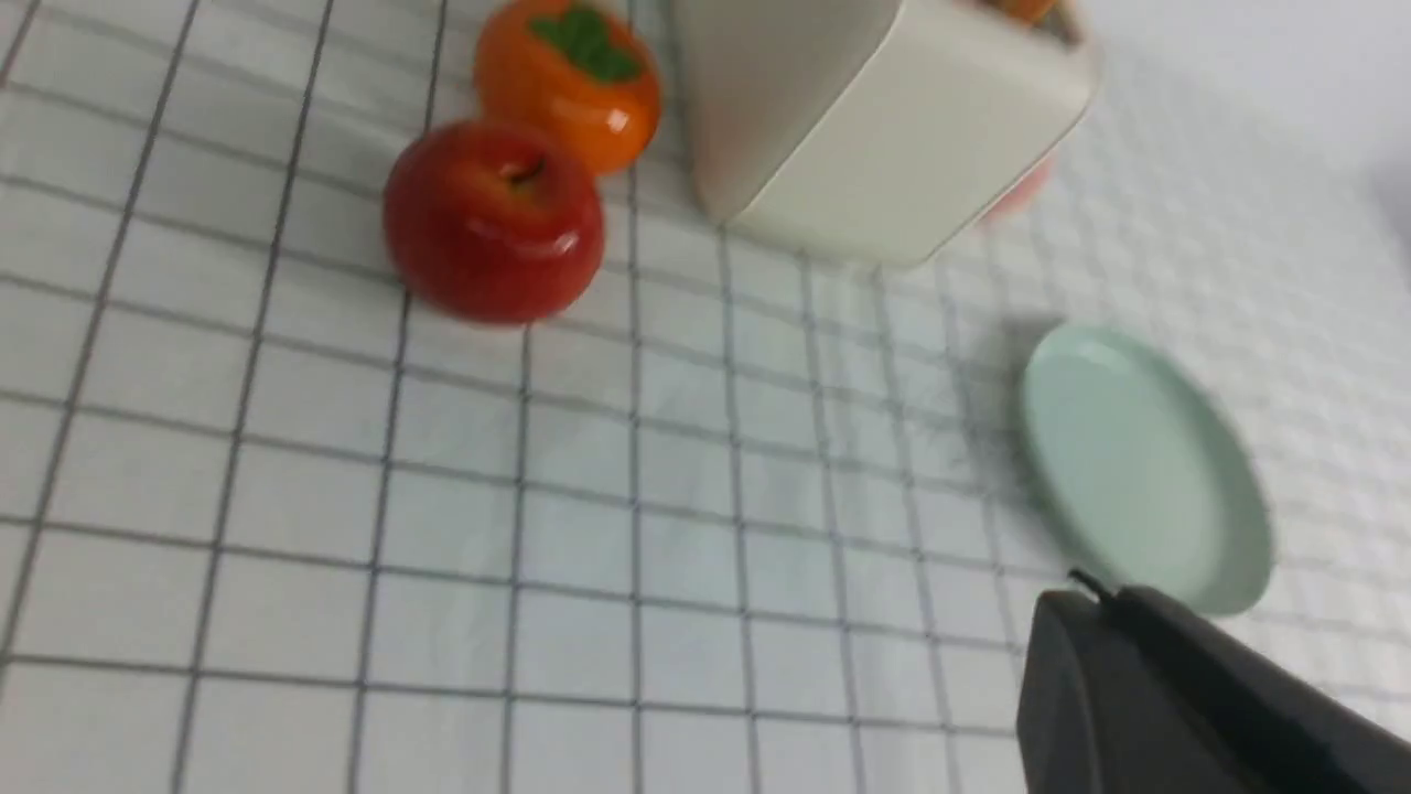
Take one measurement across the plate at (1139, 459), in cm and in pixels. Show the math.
Actual span ~ 16.8 cm
Edges: (1074, 324), (1211, 613)
Span in the image = sqrt((1211 - 1074)**2 + (613 - 324)**2) = 320 px
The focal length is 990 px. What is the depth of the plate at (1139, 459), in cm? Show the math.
Distance from the camera = focal length * actual span / span in the image = 990 * 16.8 / 320 = 52.0 cm
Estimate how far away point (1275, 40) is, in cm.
86.2
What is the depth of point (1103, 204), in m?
0.654
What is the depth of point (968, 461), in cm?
48.4
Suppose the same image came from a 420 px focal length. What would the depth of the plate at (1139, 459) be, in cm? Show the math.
Distance from the camera = focal length * actual span / span in the image = 420 * 16.8 / 320 = 22.1 cm
